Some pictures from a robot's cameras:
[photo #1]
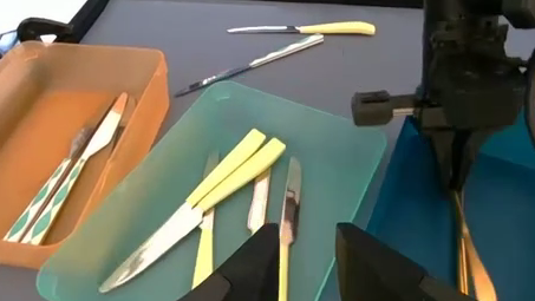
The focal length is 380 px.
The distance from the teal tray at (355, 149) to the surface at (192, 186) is 18 centimeters.
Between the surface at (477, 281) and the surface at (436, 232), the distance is 5 centimeters.
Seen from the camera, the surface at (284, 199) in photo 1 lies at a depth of 37 centimeters.
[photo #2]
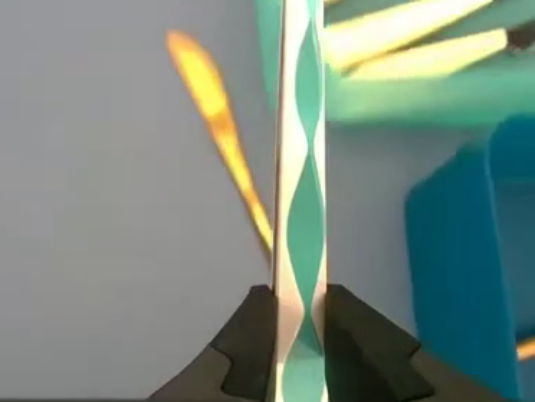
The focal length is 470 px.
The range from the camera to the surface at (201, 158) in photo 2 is 21 centimeters.
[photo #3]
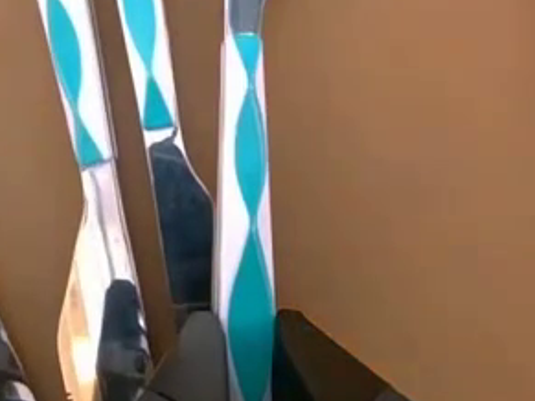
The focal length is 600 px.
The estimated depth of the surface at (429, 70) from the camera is 12 centimeters.
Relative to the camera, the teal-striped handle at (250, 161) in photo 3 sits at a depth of 10 centimeters.
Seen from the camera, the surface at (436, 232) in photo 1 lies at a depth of 35 centimeters.
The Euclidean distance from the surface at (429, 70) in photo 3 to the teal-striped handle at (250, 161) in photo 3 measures 4 centimeters.
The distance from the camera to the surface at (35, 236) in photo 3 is 11 centimeters.
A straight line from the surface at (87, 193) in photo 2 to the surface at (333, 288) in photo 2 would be 13 centimeters long.
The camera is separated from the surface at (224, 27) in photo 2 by 22 centimeters.
